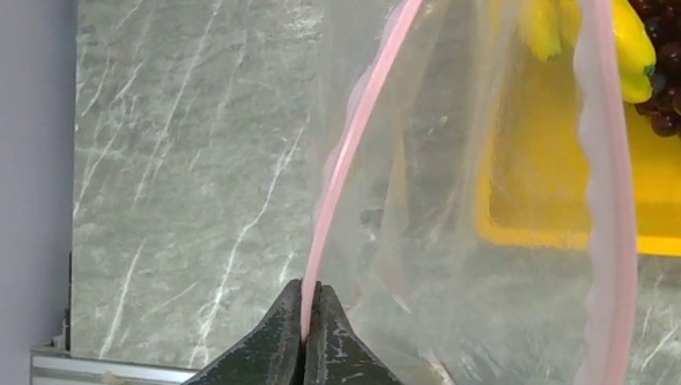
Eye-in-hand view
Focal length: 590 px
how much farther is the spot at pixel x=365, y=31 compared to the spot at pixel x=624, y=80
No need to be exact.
It's 5 inches farther away.
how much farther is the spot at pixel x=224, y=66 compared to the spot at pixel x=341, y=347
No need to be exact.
It's 15 inches farther away.
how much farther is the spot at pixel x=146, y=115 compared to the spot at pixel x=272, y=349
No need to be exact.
It's 15 inches farther away.
